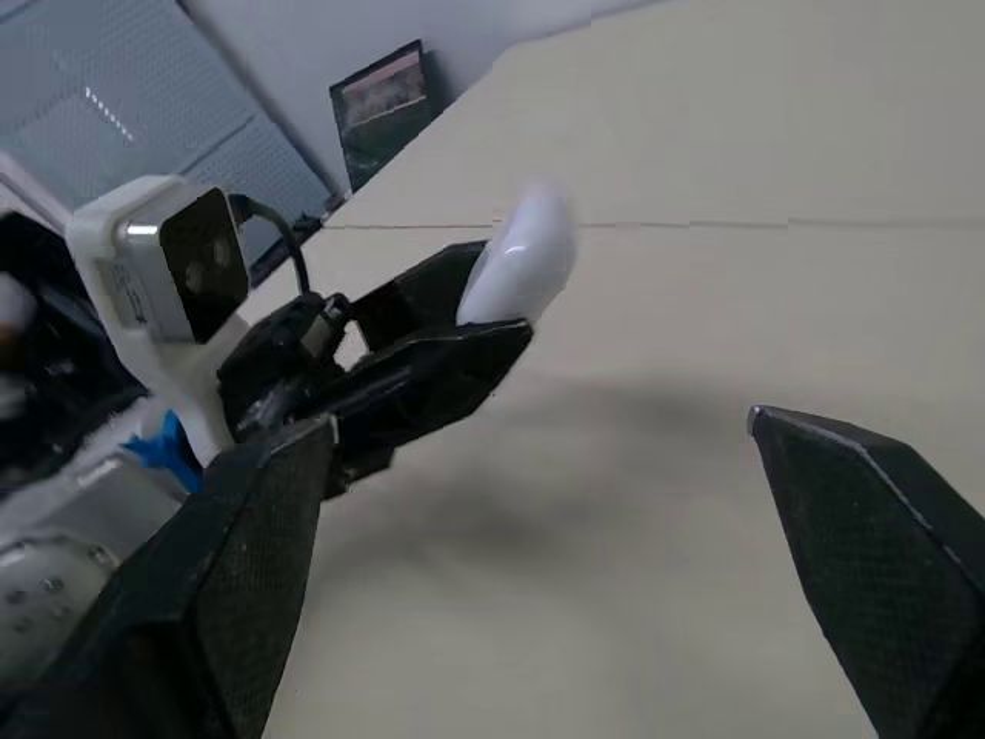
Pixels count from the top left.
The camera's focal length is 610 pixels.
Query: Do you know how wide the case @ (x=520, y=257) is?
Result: 2.6 centimetres
